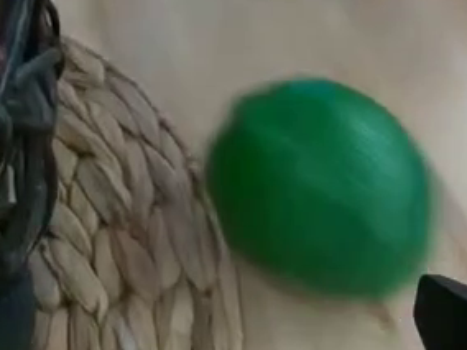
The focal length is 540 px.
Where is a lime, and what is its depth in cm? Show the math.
Pixel: (316, 170)
Opposite edges: (219, 135), (428, 239)
Size in the image = √((428 - 219)² + (239 - 135)²) = 233 px
True size ≈ 7.8 cm
Distance from the camera = focal length × true size / size in the image = 540 × 7.8 / 233 = 18.1 cm
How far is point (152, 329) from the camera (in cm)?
18.1
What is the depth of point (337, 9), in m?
0.278
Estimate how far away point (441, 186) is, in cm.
22.2
